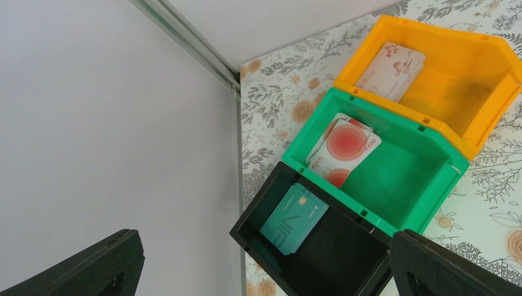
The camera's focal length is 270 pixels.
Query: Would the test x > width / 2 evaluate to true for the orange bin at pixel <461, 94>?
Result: Yes.
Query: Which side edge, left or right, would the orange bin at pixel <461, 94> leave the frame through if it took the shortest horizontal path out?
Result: Right.
